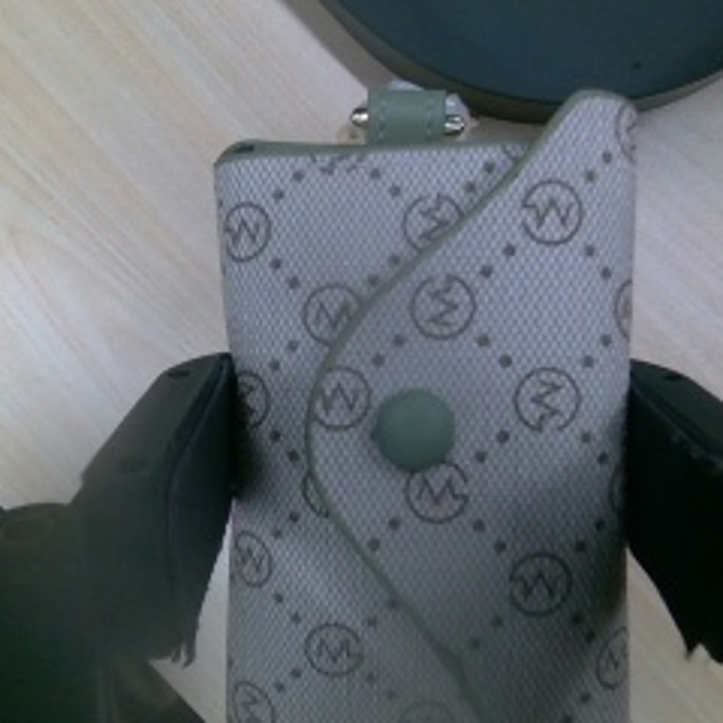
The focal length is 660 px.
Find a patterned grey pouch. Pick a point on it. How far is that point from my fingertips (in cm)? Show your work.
Where the fingertips would meet: at (409, 399), depth ≈ 11.2 cm
Patterned grey pouch: at (426, 260), depth ≈ 8.1 cm
Forward = object depth - fingertip depth = 8.1 - 11.2 = -3.1 cm
Right of the fingertips ≈ 0.0 cm
Down from the fingertips ≈ -1.9 cm
Total distance = √(forward² + right² + down²) = √((-3.1)² + 0.0² + (-1.9)²) = 3.6 cm
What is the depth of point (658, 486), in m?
0.082
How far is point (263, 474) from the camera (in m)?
0.090
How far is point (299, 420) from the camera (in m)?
0.087
